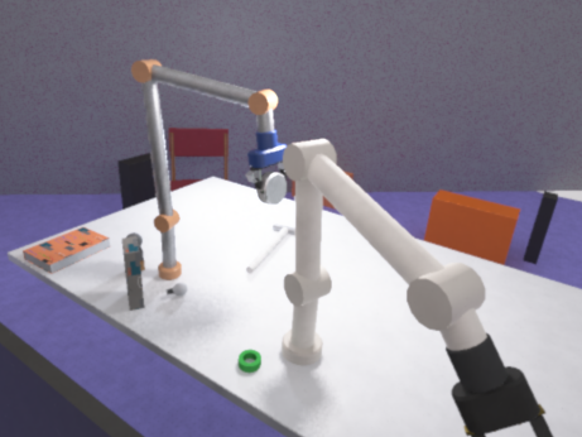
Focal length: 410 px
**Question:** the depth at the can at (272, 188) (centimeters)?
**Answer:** 103 cm.

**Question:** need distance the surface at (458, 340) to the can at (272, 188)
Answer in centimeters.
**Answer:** 59 cm.

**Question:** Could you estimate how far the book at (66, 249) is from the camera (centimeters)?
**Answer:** 132 cm.

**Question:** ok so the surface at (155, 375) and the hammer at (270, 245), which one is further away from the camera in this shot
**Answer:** The surface at (155, 375).

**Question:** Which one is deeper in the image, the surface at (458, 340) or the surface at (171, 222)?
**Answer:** The surface at (171, 222).

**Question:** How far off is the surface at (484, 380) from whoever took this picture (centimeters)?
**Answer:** 57 cm.

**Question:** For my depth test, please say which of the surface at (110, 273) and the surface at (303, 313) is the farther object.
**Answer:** The surface at (110, 273).

